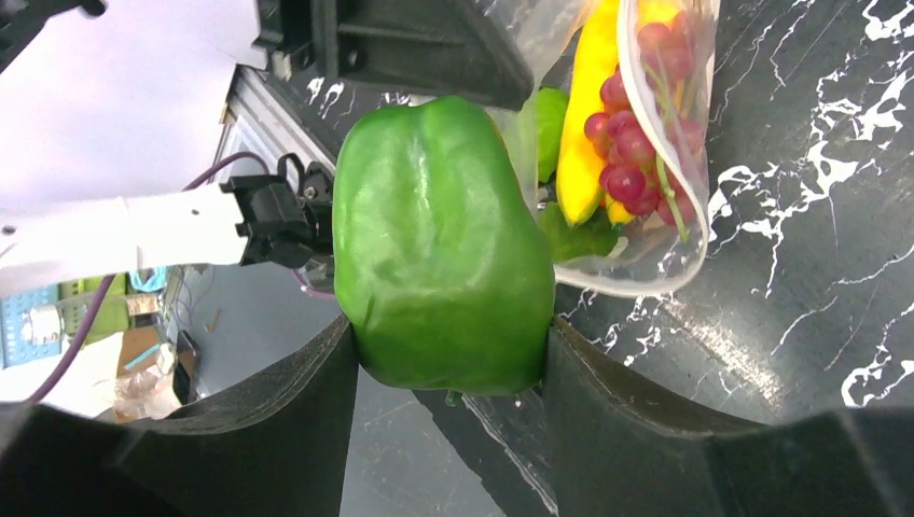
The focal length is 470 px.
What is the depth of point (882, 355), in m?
0.279
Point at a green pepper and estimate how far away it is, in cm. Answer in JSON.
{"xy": [445, 280], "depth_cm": 12.3}
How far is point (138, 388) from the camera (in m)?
1.116
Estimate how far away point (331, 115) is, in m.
0.571
